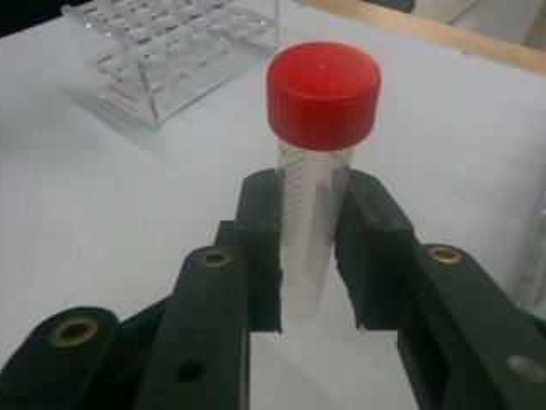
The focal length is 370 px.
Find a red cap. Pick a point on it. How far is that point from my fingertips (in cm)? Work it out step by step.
Where the fingertips would meet: pixel (310, 226), depth ≈ 11.2 cm
Red cap: pixel (323, 74), depth ≈ 5.6 cm
Ahead = object depth - fingertip depth = 5.6 - 11.2 = -5.6 cm
Right of the fingertips ≈ -0.2 cm
Down from the fingertips ≈ -2.6 cm
Total distance = √(ahead² + right² + down²) = √((-5.6)² + (-0.2)² + (-2.6)²) = 6.2 cm
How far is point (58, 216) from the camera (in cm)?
23.3
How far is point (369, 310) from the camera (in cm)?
8.2
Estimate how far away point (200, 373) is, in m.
0.05
